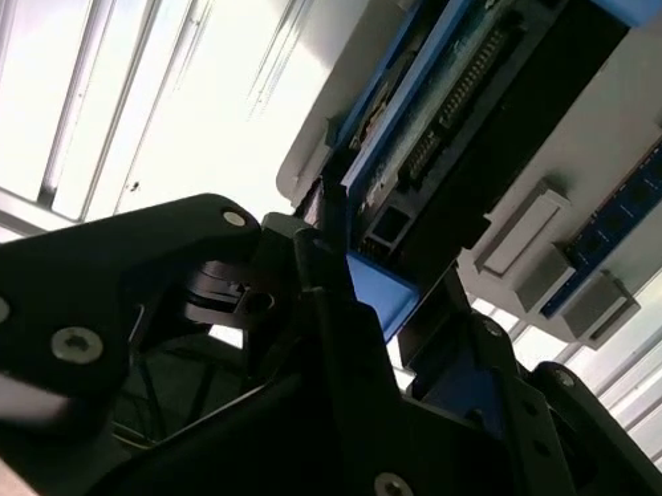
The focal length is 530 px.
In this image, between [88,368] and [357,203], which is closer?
[88,368]

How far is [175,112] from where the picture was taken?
26.7cm

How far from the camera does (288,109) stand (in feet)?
0.86

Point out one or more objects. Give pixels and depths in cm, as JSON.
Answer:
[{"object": "disk", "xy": [475, 85], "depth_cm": 10.9}]

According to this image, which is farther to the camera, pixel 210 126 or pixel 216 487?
pixel 210 126

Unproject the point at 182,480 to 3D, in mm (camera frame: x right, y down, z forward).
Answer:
(-18, 28, 63)

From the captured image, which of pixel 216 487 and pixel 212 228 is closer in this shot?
pixel 216 487

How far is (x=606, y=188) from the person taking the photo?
26.7 cm

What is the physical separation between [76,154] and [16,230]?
0.06m

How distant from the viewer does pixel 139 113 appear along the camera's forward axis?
0.27 meters

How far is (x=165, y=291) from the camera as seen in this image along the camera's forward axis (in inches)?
3.69

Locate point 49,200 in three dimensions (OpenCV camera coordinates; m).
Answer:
(-0.156, -0.026, 0.294)

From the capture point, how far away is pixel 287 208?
28.9 centimetres

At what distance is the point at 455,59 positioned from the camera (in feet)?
0.39

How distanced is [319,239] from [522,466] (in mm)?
64

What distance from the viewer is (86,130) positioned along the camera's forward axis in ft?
0.90

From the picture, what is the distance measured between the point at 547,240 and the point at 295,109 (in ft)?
0.49

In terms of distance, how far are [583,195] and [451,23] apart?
0.17 m
